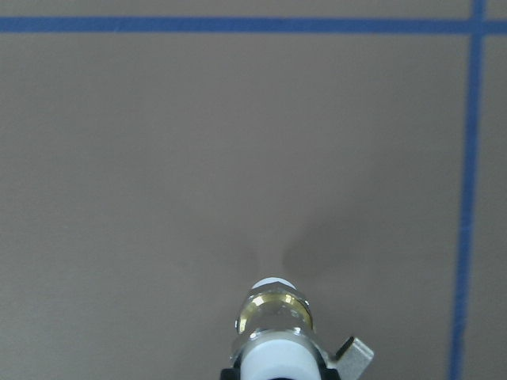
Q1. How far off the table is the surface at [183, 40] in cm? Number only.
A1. 0.0

